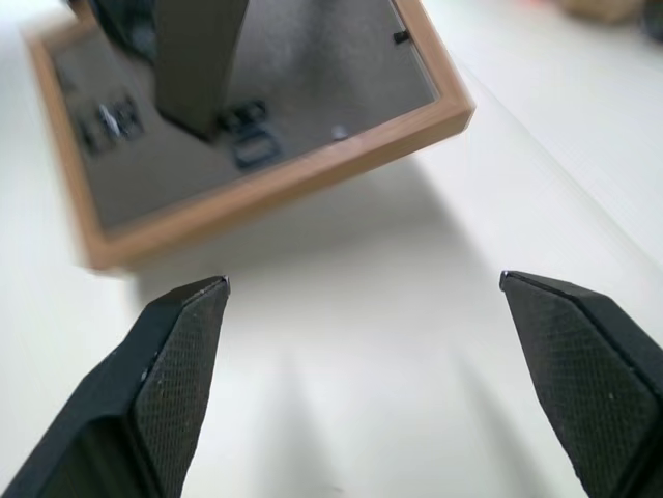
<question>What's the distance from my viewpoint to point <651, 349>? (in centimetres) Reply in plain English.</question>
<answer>In this image, the depth of point <651, 349> is roughly 6.5 centimetres.</answer>
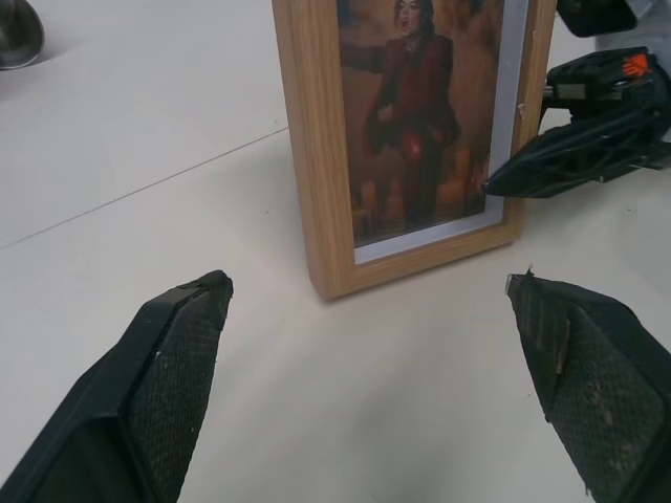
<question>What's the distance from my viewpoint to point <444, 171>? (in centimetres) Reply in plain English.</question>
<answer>In this image, the depth of point <444, 171> is roughly 19.8 centimetres.</answer>
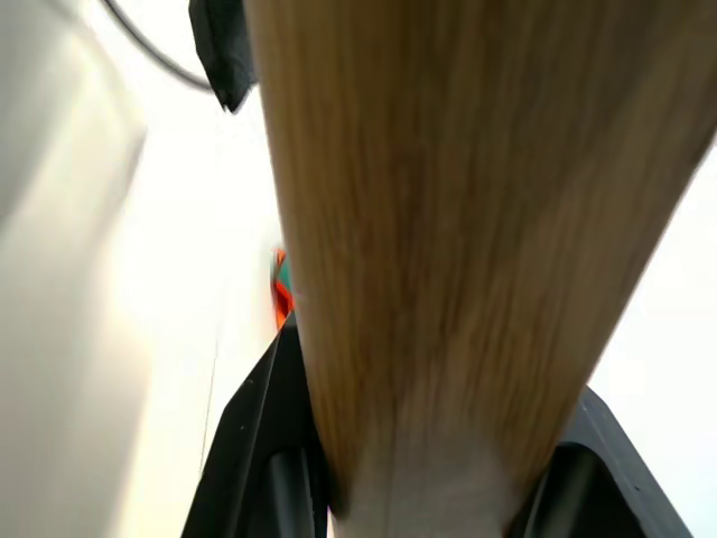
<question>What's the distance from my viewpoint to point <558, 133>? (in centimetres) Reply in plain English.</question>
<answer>In this image, the depth of point <558, 133> is roughly 5.4 centimetres.</answer>
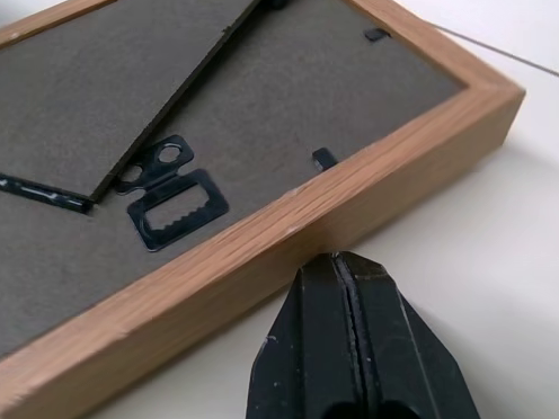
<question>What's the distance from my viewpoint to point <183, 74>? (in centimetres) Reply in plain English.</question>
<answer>In this image, the depth of point <183, 74> is roughly 12.6 centimetres.</answer>
